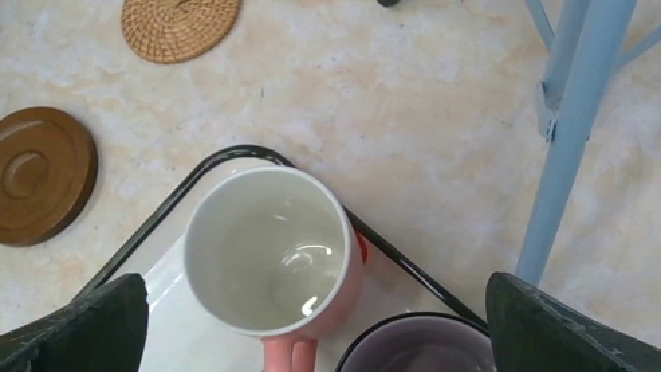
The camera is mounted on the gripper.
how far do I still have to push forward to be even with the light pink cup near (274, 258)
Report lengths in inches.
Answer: 4.9 inches
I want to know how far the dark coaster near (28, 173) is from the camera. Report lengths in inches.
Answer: 17.0 inches
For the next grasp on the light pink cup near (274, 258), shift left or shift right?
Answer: Left
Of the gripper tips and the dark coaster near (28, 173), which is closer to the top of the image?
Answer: The dark coaster near (28, 173)
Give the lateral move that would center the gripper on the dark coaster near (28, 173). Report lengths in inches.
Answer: Left 8.8 inches
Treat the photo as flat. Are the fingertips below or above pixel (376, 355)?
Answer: Above
